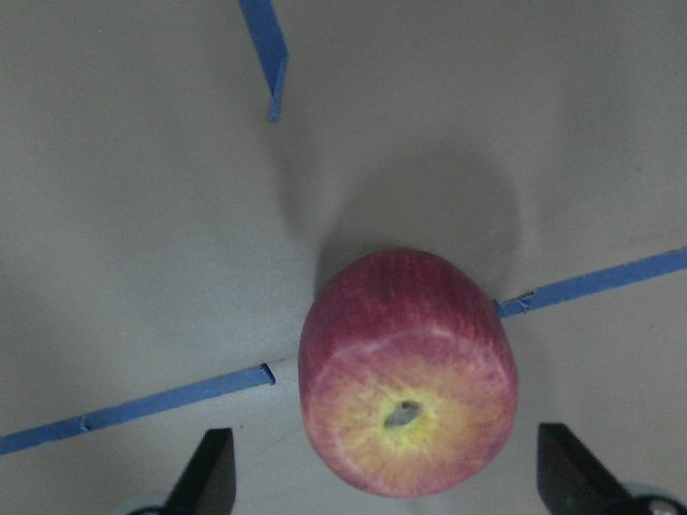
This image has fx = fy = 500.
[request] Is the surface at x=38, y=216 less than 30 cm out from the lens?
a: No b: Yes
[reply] b
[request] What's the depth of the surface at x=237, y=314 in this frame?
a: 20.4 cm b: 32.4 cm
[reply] a
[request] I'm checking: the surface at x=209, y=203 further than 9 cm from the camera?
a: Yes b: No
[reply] a
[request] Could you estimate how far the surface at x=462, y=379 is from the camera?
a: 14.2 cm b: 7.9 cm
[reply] a
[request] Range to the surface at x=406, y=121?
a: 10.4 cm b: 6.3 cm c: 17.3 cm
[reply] c
